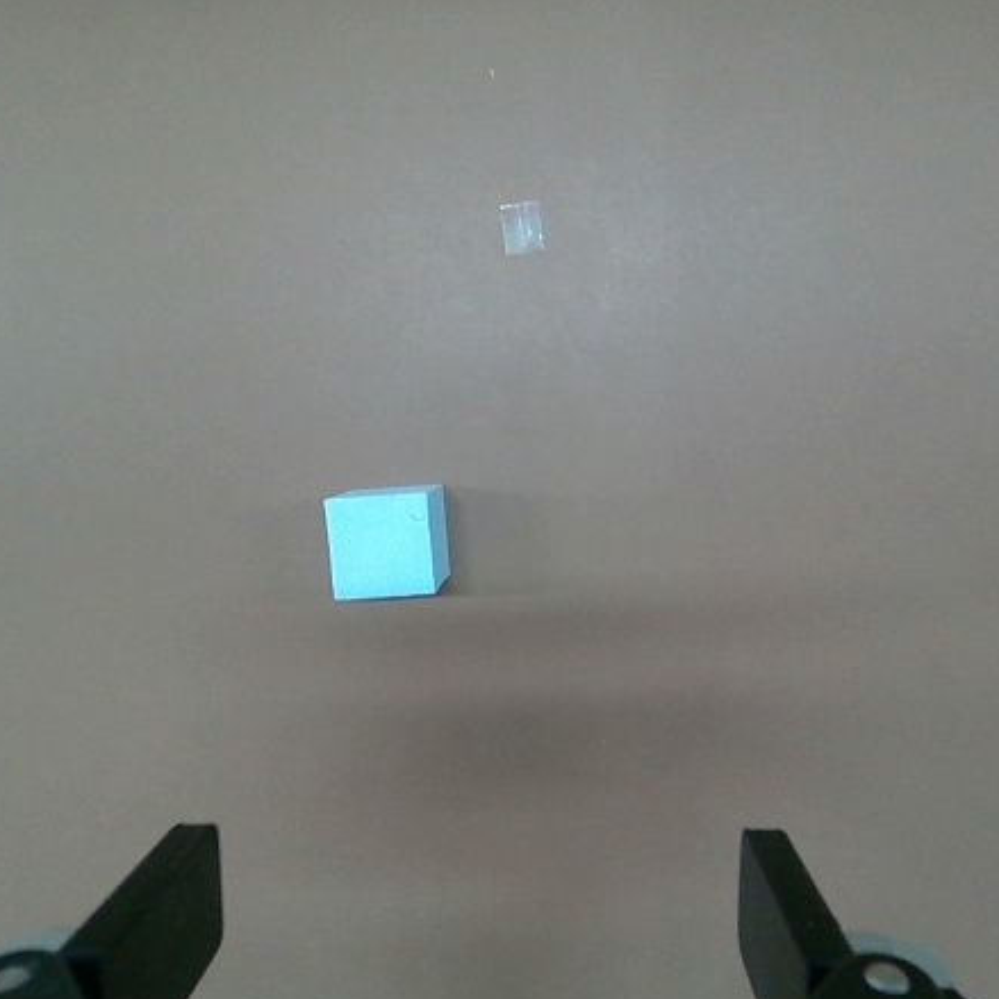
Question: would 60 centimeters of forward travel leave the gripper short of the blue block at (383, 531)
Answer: No

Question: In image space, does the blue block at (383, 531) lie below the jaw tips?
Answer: No.

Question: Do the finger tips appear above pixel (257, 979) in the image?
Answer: Yes.

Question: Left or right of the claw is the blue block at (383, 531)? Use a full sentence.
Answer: In this image, the blue block at (383, 531) sits on the gripper's left.

